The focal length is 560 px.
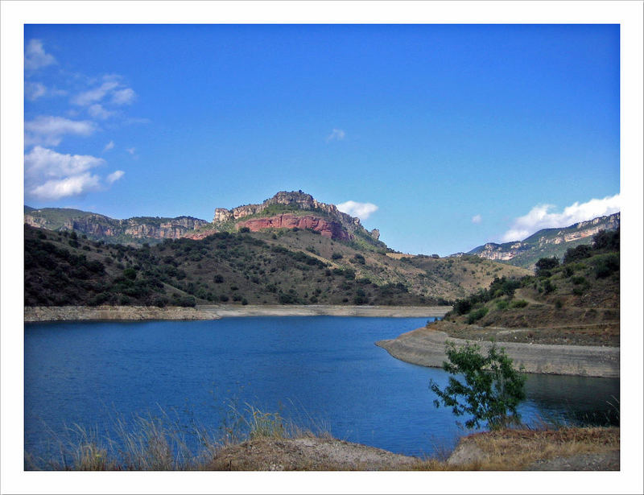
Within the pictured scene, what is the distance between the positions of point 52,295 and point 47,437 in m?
53.6

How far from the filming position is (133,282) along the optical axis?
3017 inches

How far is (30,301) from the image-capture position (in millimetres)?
61062

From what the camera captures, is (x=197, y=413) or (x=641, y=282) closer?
(x=641, y=282)

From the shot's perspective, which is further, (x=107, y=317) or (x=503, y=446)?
(x=107, y=317)

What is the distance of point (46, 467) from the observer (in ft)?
33.6

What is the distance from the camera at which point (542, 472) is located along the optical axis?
8617 mm

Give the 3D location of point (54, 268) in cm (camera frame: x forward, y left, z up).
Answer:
(6619, 3154, -247)

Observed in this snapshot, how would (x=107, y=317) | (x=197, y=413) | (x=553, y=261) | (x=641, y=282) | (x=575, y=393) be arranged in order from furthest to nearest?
(x=107, y=317) > (x=553, y=261) > (x=575, y=393) > (x=197, y=413) > (x=641, y=282)

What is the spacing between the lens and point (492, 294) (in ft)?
154

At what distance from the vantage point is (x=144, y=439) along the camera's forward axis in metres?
15.3

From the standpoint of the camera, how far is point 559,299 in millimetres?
37031

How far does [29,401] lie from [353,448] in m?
16.2

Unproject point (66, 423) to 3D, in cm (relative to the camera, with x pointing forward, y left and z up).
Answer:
(1908, 868, -599)

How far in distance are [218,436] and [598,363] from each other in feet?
70.1

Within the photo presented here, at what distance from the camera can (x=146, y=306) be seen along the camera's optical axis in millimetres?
75688

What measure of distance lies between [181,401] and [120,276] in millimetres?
58971

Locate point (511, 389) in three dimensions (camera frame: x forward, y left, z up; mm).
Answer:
(14648, -4944, -3716)

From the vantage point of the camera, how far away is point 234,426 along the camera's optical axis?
13352 millimetres

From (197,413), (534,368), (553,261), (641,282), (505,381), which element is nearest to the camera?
(641,282)

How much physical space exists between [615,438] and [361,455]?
4946mm

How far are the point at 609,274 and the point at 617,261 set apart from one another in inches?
37.7

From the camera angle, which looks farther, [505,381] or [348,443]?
[505,381]
